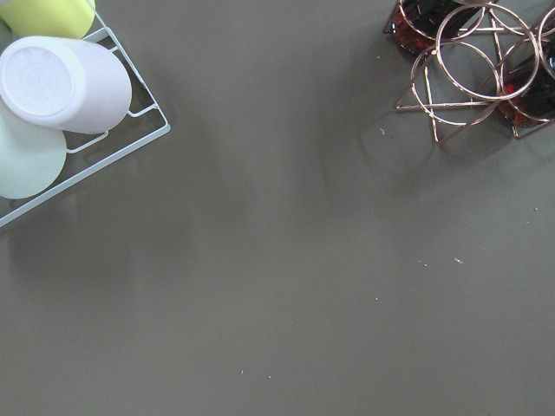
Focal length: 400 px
est. distance the surface at x=254, y=245 to the surface at x=379, y=161 (centimetres) = 15.8
real distance the surface at x=85, y=369 to the surface at x=190, y=203 (centimetres) = 18.7
spatial distance the surface at x=213, y=232 to the surface at x=143, y=331 (centimetres) = 11.6
the surface at x=213, y=232 camera depth (centimetres) = 40.8
the surface at x=190, y=203 depth estimate (centimetres) = 41.2
the surface at x=400, y=201 camera depth (centimetres) = 42.0
camera depth of the surface at x=143, y=331 (centimetres) = 39.1
